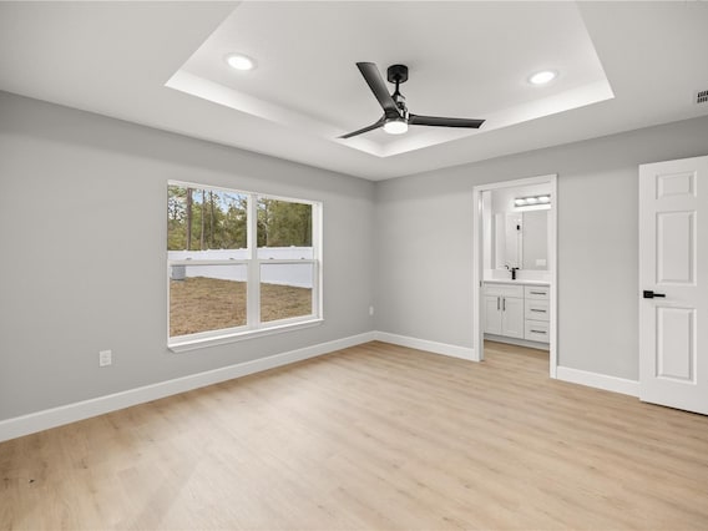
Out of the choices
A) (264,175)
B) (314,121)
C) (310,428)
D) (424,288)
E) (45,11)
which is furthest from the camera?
(424,288)

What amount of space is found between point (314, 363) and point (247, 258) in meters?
1.50

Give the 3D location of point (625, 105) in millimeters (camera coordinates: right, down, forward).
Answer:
(2162, -1276, 2772)

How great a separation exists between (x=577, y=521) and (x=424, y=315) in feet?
11.1

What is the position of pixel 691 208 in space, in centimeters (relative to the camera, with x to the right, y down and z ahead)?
(283, -48, 290)

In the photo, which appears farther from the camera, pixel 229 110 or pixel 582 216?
pixel 582 216

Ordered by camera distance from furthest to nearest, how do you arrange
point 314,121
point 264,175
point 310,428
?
point 264,175 > point 314,121 > point 310,428

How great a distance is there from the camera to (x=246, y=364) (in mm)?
4005

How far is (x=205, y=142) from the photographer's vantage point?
3.71 metres

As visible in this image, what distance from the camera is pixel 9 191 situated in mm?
2670

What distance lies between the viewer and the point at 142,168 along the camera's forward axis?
3296 millimetres

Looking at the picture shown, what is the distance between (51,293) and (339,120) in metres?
2.84

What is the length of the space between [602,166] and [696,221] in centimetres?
94

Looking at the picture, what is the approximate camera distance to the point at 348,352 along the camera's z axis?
4.93m

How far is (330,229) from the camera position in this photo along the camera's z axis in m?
4.99

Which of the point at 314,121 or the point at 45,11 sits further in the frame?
the point at 314,121

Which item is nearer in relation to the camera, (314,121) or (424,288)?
(314,121)

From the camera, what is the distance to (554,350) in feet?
12.4

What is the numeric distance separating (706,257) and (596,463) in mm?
1997

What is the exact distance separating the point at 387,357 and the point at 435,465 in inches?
95.8

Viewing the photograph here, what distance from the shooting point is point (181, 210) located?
3.64 metres

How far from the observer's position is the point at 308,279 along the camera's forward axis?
190 inches

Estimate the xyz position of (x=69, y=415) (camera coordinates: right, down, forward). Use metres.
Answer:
(-2.22, 1.17, 2.89)
